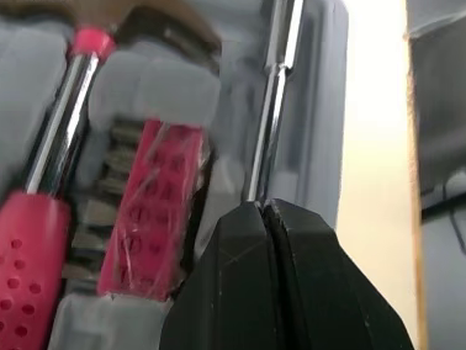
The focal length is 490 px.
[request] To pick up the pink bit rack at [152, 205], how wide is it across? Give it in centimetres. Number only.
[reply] 1.7
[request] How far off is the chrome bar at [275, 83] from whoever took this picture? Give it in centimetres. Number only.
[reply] 13.8
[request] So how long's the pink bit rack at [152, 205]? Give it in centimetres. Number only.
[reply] 4.4
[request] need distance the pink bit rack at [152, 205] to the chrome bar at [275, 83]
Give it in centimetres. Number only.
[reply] 5.0
